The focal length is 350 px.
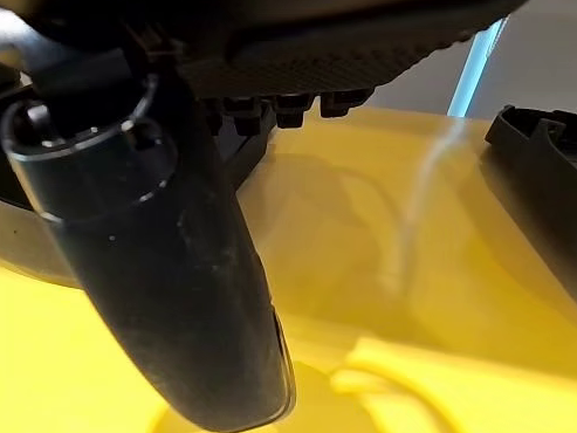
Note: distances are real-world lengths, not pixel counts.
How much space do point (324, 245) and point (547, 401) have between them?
129 millimetres

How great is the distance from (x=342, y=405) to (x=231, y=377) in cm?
8.7

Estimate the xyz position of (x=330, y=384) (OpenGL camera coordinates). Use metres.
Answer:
(0.018, -0.071, -0.150)

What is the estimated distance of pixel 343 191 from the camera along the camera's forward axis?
30.0cm

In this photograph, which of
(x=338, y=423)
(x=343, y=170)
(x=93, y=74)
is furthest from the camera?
(x=343, y=170)

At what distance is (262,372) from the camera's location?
7.8cm

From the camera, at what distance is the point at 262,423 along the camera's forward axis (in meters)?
0.087

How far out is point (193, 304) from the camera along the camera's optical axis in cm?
6.1

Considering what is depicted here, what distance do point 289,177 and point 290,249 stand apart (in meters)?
0.099

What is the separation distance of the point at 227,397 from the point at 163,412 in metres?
0.071

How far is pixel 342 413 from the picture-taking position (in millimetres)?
140

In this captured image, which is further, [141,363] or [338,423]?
[338,423]

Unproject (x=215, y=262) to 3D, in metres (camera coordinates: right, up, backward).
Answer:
(-0.013, -0.008, -0.060)

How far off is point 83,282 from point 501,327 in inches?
7.81

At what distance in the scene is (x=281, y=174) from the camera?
31.1 cm

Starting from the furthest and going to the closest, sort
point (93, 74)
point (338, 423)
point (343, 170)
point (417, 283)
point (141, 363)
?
point (343, 170), point (417, 283), point (338, 423), point (141, 363), point (93, 74)

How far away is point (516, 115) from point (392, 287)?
31.5cm

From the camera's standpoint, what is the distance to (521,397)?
155 mm

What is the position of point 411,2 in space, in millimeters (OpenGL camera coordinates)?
(16, 28, -48)

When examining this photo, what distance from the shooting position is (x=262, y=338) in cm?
7.5

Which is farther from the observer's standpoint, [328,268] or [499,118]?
[499,118]

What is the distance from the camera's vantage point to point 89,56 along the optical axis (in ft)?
0.152

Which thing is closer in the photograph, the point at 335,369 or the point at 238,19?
the point at 238,19
